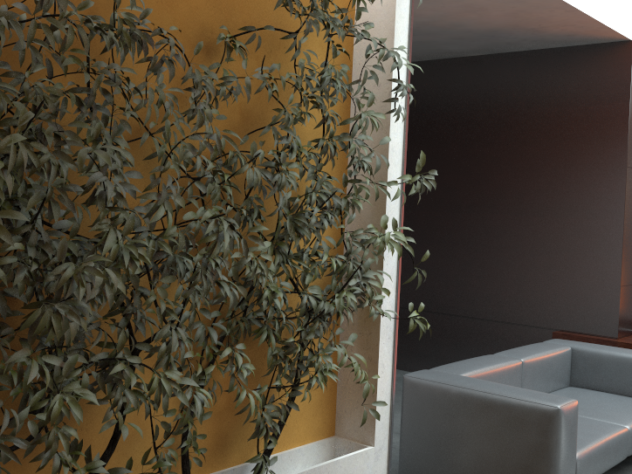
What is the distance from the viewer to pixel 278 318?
3.53 meters

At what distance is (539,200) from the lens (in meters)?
6.57

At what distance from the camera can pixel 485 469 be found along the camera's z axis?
3.84 meters

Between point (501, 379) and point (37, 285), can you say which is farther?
point (501, 379)

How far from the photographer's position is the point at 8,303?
260 cm

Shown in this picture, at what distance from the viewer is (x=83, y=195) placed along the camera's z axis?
2540 mm

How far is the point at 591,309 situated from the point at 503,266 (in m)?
0.87

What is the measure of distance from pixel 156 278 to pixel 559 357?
11.2ft

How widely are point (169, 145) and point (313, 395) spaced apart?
5.02 ft

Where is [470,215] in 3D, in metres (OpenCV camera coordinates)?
(1.41, -0.20, 7.02)

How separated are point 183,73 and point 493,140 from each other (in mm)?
4346

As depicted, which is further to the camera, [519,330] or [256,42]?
[519,330]

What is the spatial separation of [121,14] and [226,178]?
0.68m

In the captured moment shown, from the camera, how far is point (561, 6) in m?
5.20

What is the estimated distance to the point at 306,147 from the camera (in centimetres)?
363

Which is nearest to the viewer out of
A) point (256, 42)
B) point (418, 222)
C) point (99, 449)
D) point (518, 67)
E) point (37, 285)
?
point (37, 285)

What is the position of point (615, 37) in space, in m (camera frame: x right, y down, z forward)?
(2.38, -1.58, 6.00)

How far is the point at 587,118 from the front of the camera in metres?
6.28

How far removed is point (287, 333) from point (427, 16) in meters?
3.09

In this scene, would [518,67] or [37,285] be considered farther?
[518,67]

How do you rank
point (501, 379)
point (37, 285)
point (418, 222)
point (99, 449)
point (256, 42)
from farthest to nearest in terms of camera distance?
point (418, 222) > point (501, 379) > point (256, 42) > point (99, 449) > point (37, 285)

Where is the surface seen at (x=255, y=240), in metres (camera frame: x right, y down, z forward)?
(-0.21, 0.01, 2.69)

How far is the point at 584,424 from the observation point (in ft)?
14.2
